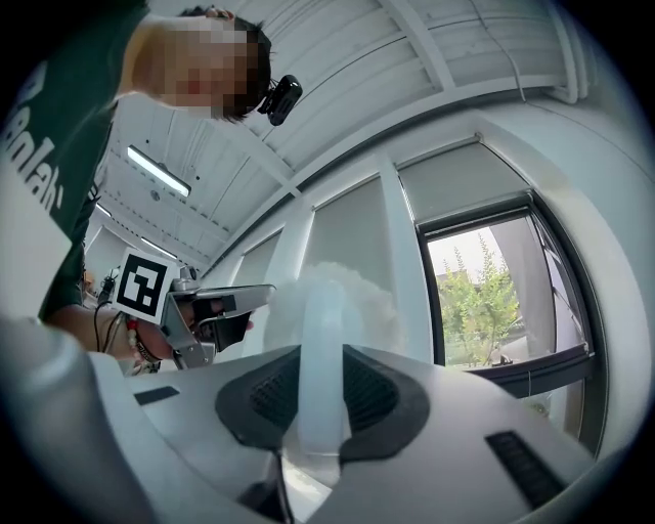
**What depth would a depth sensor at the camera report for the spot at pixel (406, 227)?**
55.2 centimetres

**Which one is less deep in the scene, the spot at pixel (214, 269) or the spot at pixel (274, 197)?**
the spot at pixel (274, 197)

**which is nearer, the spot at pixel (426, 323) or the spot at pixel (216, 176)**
the spot at pixel (426, 323)

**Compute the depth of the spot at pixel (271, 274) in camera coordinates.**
115.3 centimetres

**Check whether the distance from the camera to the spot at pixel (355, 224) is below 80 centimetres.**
no

